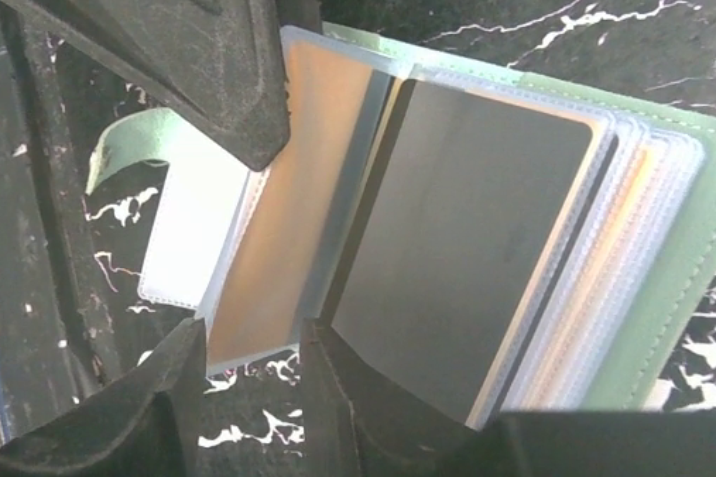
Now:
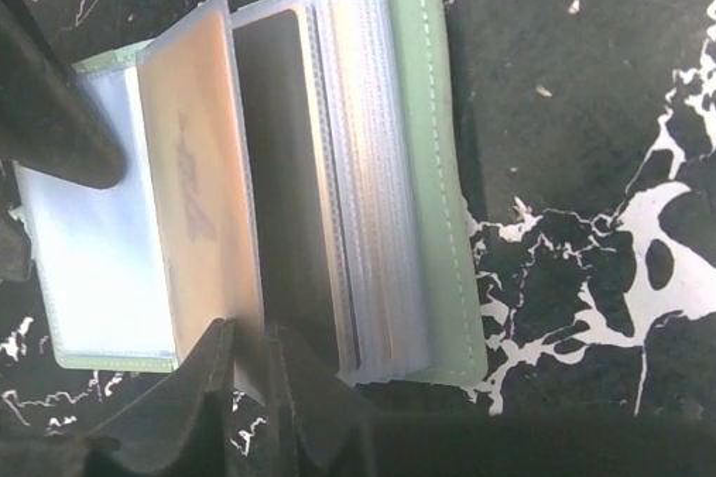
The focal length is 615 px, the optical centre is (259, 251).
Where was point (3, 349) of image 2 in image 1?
[111, 209]
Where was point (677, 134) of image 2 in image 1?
out of view
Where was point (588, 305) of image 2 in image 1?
out of view
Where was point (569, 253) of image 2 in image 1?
out of view
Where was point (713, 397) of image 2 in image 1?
out of view
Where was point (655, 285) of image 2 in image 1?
out of view
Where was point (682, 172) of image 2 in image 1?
out of view
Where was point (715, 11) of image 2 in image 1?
out of view
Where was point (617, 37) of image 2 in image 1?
out of view
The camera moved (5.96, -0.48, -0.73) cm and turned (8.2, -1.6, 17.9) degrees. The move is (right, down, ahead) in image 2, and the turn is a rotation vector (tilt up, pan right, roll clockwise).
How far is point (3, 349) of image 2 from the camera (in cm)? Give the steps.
Same point in image 1: (111, 209)
Lens distortion: small
Corrected for the turn = (111, 209) rotated by (-8.2, 1.6, -17.9) degrees = (136, 341)
Disparity in x = 136 − 3 = 133 px
Pixels from centre = 136 − 259 = -123 px
Depth = (focal length × move right − pixels from centre × move ahead) ÷ disparity = (615 × 5.96 − (-123) × (-0.73)) ÷ 133 = (3665.4 − 89.79) ÷ 133 = 3575.61 ÷ 133 = 26.9 cm
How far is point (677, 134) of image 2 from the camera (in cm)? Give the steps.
Same point in image 1: out of view, so can't triangulate
Depth by eye ≈ 12.0 cm
